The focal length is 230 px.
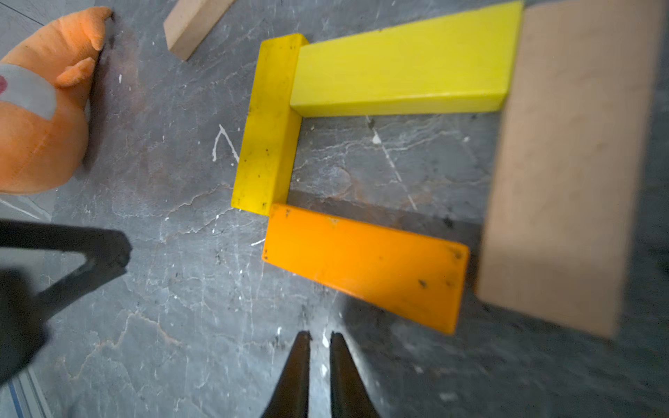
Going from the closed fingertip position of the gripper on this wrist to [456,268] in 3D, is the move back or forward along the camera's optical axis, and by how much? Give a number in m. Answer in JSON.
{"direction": "back", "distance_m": 0.018}

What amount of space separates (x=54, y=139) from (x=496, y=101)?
38.0 centimetres

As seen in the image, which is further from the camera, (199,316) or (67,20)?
(67,20)

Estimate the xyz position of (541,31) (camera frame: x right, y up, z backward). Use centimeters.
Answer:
(6.7, 5.0, -7.1)

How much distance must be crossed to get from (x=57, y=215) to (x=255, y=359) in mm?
400

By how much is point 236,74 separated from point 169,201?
0.106m

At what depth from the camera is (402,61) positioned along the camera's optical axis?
0.092m

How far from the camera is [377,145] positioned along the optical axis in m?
0.108

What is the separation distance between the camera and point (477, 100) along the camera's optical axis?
81 millimetres

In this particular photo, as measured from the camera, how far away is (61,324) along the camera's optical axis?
0.930 ft

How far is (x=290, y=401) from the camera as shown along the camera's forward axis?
61 mm

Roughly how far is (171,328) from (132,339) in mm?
60

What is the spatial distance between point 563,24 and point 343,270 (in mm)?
100

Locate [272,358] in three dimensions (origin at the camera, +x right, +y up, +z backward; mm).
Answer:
(-27, -75, -126)

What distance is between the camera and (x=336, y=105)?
0.107 m

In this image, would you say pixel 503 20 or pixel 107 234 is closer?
pixel 503 20

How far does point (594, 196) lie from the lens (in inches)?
2.46

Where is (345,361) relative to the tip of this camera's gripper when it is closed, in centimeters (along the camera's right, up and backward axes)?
(0.7, 0.5, 2.0)

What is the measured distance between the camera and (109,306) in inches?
8.85

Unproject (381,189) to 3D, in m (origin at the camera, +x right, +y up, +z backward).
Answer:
(0.027, 0.008, -0.105)

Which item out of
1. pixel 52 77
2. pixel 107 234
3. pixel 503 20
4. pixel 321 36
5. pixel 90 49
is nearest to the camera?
pixel 503 20

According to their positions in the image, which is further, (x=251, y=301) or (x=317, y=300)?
(x=251, y=301)

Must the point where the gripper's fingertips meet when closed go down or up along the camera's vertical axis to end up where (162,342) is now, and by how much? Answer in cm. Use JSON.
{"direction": "down", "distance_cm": 4.4}

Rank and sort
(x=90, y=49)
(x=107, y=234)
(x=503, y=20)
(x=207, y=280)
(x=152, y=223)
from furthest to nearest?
(x=90, y=49)
(x=152, y=223)
(x=207, y=280)
(x=107, y=234)
(x=503, y=20)

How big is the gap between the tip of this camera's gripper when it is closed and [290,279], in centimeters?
3.8

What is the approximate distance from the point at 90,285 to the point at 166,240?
94 millimetres

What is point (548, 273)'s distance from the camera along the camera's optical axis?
6.6cm
